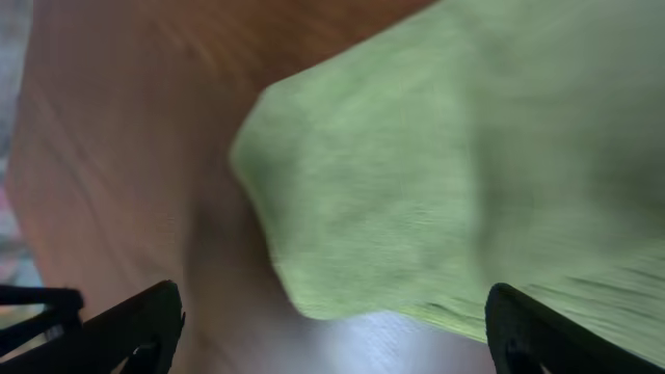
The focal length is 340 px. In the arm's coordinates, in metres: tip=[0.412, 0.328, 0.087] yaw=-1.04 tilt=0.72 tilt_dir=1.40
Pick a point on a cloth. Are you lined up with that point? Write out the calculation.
Cloth: pixel (449, 159)
Going straight down, the gripper lands at: (429, 257)
Error right in the image ≈ 0.009 m
Error up in the image ≈ 0.049 m
Image right, in the arm's axes = (cos(yaw), sin(yaw)) = (cos(-1.04), sin(-1.04)) = (0.506, -0.862)
Image up, in the arm's axes = (-sin(yaw), cos(yaw)) = (0.862, 0.506)
Move = error right × image right + error up × image up = 0.009 × (0.506, -0.862) + 0.049 × (0.862, 0.506) = (0.047, 0.017) m
New position = tip + move = (0.412, 0.328) + (0.047, 0.017) = (0.459, 0.345) m
Length of the move = √(0.047² + 0.017²) = 0.050 m
Lined up (within 0.02 m)? 0.050 ≥ 0.02, so no
